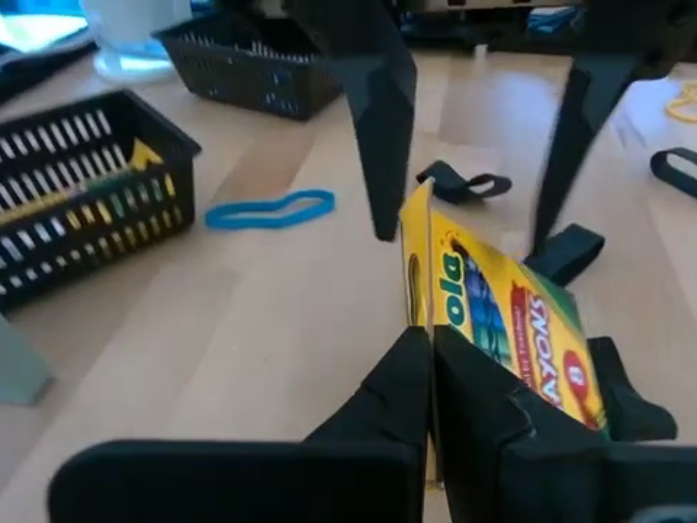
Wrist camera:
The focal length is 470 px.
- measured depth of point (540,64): 46 cm
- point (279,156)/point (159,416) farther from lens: Point (279,156)
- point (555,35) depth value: 47 cm
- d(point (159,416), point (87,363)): 5 cm
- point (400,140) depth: 15 cm
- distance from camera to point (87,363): 22 cm
